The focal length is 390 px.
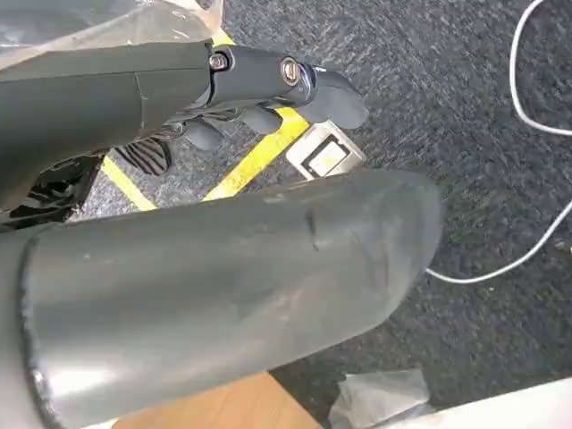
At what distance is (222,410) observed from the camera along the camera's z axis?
3.249 ft

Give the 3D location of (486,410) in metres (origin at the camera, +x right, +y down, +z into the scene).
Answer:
(0.470, 0.463, 0.944)

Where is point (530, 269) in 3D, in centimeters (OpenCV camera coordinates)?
(46.8, 10.6, 78.2)

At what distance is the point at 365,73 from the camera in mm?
705

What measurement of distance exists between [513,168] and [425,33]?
27.8cm

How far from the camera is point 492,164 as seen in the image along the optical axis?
0.71 metres

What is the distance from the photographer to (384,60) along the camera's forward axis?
0.69m

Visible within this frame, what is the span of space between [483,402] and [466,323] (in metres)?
0.24

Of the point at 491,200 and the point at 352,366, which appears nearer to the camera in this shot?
the point at 491,200

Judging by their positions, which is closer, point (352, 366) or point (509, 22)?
point (509, 22)

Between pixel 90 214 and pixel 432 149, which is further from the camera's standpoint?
pixel 90 214

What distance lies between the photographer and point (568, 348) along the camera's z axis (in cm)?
83.6

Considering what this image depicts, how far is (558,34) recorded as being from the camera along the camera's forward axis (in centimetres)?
60.3

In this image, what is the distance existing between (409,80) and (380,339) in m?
0.61

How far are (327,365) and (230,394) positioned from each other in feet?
0.91

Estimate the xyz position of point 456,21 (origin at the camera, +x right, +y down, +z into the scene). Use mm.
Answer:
(265, -304, 629)

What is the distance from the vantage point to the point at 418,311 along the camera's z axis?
905mm

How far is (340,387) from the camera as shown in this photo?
1102 mm

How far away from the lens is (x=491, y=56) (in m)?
0.64

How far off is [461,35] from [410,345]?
68.2 centimetres

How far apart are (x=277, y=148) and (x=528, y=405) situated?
0.79 m
